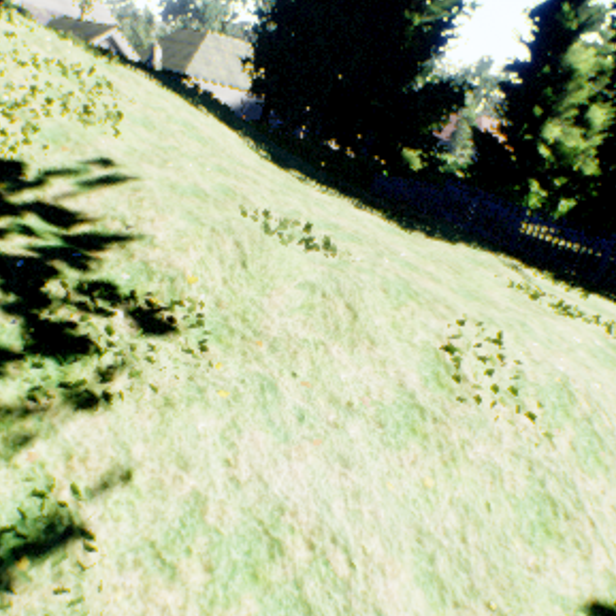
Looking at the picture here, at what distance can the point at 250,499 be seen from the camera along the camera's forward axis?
196 inches

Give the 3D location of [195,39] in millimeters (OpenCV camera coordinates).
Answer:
(-11227, -26434, 69319)

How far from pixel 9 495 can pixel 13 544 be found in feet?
1.12

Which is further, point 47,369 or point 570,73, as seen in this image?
point 570,73

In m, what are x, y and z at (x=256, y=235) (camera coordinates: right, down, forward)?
(-0.58, -0.80, 7.77)

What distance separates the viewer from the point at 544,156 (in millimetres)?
39822

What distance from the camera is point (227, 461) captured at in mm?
5113

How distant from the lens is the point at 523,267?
13.3 meters

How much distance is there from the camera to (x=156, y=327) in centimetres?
596

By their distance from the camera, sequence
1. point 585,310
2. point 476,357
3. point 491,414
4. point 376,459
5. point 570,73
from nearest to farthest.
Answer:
point 376,459 < point 491,414 < point 476,357 < point 585,310 < point 570,73

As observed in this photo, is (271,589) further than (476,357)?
No

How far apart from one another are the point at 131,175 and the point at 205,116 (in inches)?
248

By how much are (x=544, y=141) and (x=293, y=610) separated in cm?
4061

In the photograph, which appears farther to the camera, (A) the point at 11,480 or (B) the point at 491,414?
(B) the point at 491,414

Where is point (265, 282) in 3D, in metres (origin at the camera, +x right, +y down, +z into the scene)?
(-0.45, -0.25, 7.20)

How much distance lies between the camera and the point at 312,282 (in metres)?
7.18

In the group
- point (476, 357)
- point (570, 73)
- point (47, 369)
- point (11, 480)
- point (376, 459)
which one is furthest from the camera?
point (570, 73)

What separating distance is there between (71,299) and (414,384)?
3.28 metres

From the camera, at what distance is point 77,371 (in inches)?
209

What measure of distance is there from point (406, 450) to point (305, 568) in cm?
156

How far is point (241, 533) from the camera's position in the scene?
4763 mm

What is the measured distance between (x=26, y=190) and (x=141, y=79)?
685 centimetres

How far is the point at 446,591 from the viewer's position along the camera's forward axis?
5.21 m
